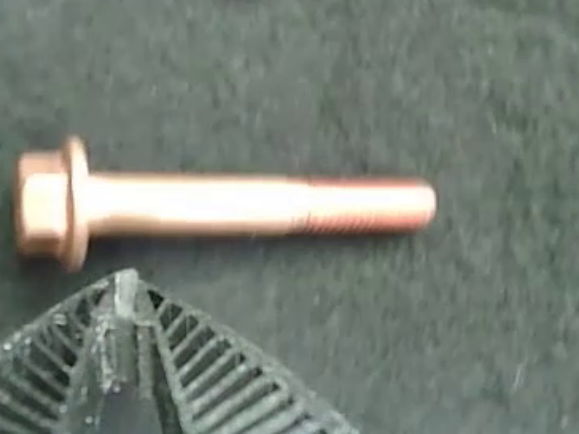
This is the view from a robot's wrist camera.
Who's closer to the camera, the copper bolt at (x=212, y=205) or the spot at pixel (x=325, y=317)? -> copper bolt at (x=212, y=205)
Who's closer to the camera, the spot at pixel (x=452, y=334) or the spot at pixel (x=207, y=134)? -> spot at pixel (x=207, y=134)
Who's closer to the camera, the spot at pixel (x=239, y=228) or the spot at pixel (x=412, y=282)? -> spot at pixel (x=239, y=228)
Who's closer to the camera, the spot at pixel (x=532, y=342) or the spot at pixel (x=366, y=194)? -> spot at pixel (x=366, y=194)
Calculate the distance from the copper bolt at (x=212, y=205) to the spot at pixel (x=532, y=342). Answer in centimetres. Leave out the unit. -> 7.9
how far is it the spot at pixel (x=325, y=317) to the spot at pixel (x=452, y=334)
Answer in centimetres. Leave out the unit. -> 2.8
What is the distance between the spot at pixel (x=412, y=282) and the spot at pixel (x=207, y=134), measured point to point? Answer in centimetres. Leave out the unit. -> 5.2
